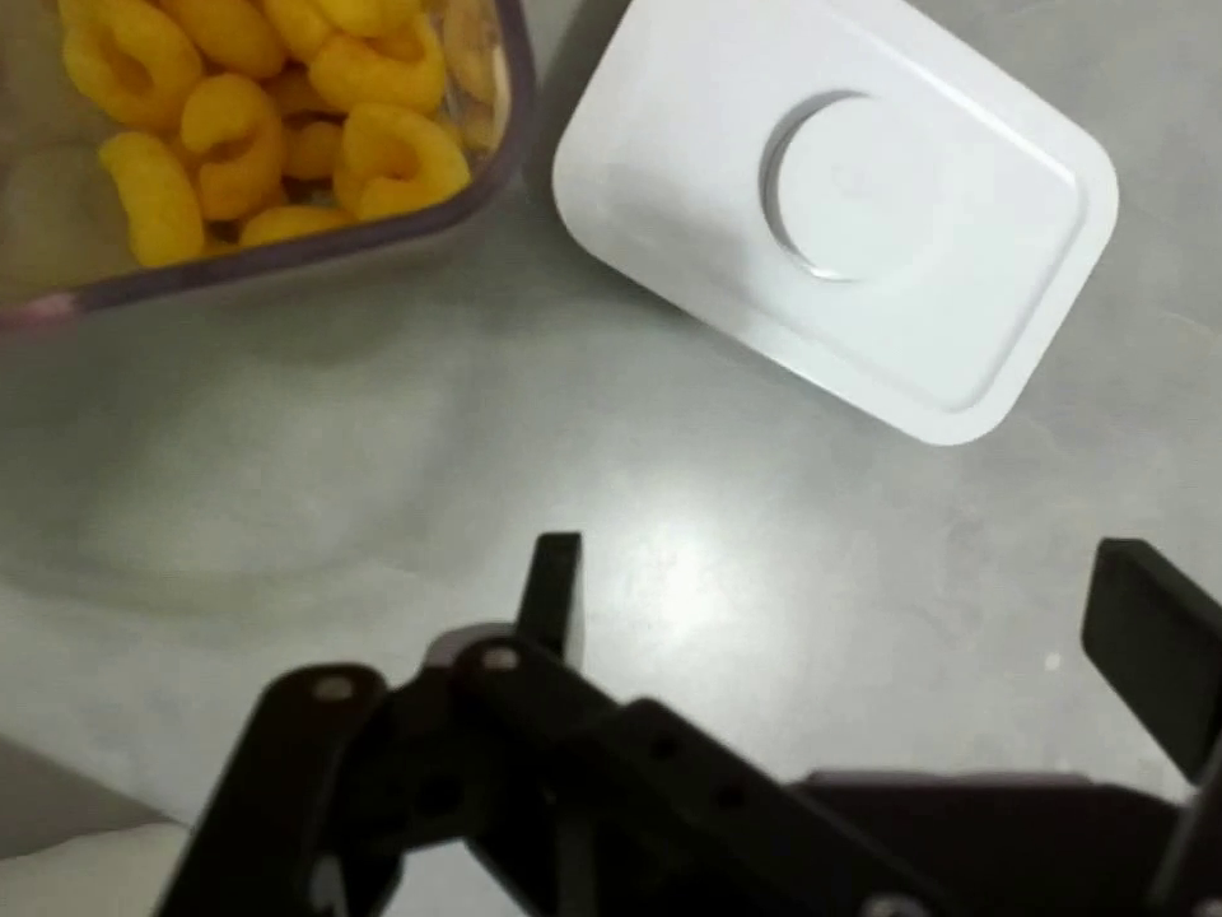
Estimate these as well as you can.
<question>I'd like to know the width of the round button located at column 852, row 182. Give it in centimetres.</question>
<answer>5.8 centimetres.</answer>
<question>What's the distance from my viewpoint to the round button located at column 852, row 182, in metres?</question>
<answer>0.303 metres.</answer>
